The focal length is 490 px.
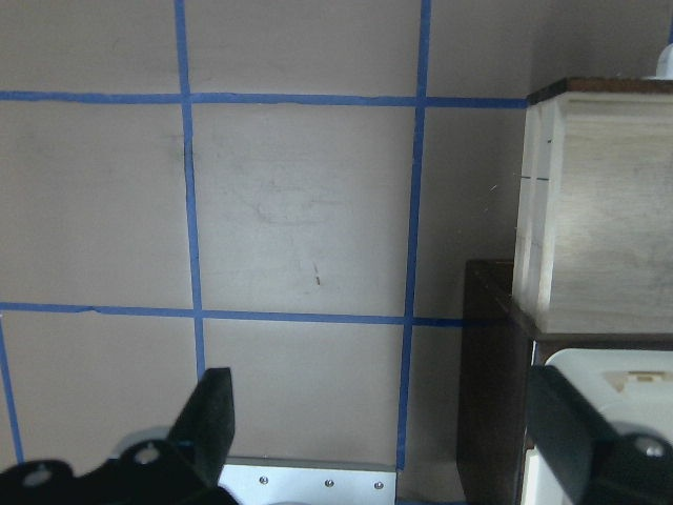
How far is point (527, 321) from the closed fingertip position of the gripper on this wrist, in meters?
0.235

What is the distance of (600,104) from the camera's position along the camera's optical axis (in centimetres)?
33.9

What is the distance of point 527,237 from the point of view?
15.16 inches

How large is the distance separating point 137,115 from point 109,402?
0.340 m

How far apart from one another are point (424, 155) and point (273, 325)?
250 millimetres

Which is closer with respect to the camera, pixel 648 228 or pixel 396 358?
pixel 648 228

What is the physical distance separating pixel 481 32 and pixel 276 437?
501 mm

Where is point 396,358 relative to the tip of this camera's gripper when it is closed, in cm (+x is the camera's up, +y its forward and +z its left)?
(-8.3, 40.2, -4.8)

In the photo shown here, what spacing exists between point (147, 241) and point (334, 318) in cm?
22.3

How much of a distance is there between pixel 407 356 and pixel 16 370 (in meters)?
0.466

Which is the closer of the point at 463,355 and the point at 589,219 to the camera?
the point at 589,219

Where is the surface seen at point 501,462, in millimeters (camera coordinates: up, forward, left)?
(-170, 395, -126)

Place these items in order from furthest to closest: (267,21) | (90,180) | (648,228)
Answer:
(90,180)
(267,21)
(648,228)

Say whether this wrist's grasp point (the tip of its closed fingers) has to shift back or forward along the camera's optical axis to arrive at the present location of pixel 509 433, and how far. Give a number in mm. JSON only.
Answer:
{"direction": "forward", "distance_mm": 214}

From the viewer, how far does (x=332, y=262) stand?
538mm

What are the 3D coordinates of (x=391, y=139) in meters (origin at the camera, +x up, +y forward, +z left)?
(0.115, 0.504, -0.048)

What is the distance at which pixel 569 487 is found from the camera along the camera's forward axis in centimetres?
11.6

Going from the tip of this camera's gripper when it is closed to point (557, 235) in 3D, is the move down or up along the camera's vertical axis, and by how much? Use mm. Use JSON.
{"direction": "up", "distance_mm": 52}

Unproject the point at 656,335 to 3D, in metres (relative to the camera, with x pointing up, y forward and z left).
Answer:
(-0.056, 0.329, -0.209)

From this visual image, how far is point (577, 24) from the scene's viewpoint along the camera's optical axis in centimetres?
47.2

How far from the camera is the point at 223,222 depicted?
1.743ft

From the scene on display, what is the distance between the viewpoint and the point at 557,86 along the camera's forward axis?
331 millimetres

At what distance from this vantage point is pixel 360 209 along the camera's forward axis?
52.3 cm

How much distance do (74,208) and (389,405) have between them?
417 millimetres

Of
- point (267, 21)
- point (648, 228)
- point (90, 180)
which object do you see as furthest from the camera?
point (90, 180)

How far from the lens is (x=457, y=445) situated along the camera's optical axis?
1.890 feet

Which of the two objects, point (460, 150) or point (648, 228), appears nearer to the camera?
point (648, 228)
